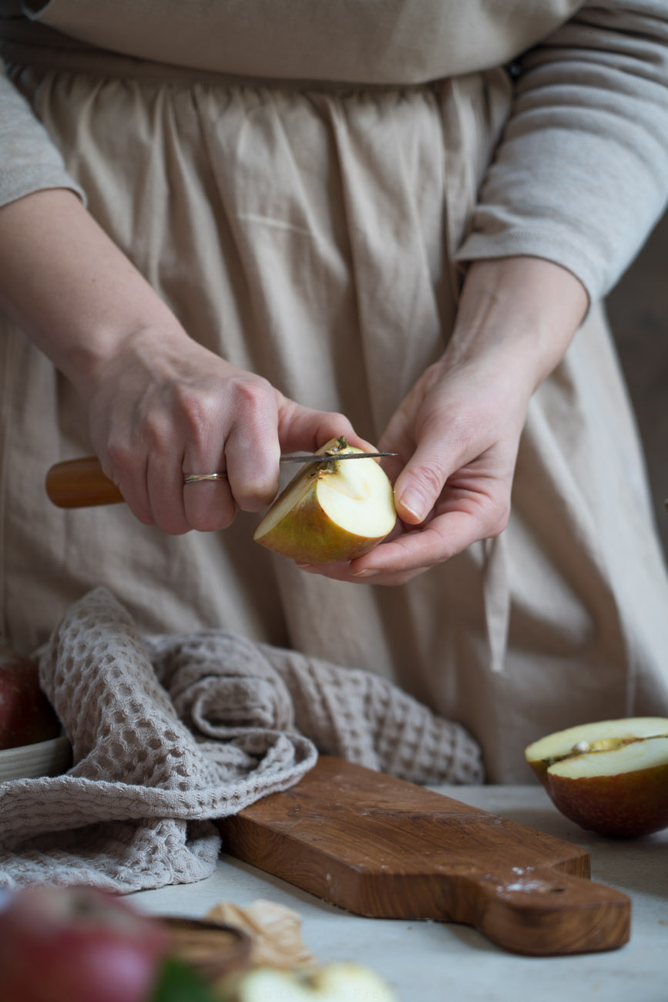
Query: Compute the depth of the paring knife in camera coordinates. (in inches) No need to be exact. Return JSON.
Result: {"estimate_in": 29}
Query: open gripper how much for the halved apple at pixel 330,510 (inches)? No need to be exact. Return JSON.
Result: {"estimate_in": 3}
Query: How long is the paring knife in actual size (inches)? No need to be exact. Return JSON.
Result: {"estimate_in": 8}
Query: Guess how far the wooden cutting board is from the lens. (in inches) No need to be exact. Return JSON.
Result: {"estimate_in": 25}
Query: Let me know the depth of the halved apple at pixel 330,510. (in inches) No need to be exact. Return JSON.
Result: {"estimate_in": 27}
